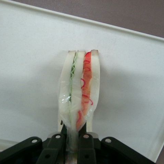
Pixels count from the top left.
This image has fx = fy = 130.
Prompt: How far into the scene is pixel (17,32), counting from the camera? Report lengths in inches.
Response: Roughly 8 in.

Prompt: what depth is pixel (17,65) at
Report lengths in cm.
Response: Roughly 22 cm.

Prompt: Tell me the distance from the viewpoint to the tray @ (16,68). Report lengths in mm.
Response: 226 mm from the camera.

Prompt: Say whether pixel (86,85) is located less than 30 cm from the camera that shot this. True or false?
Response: true

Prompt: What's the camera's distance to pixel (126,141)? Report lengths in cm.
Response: It's roughly 26 cm from the lens.

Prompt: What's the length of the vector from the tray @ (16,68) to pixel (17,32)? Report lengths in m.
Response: About 0.06 m, straight-line.

